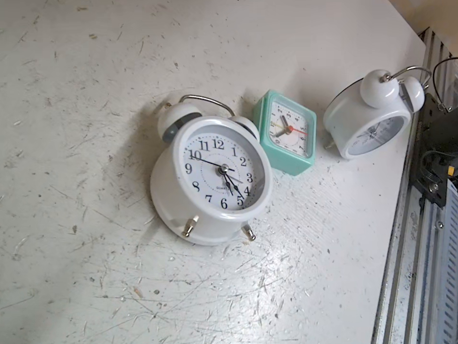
- How wide is the round white clock, so I know how far to open the claw in metres? Just the number.
= 0.088
- i need the depth for the scuffed white table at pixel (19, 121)
(in metres) Just the number.
= 0.209
- Where along the depth axis is the round white clock, counting from the camera in metres? Just the number.
= 0.236
- How far is the round white clock at pixel (213, 171) from the scuffed white table in metres? Just the number.
= 0.128
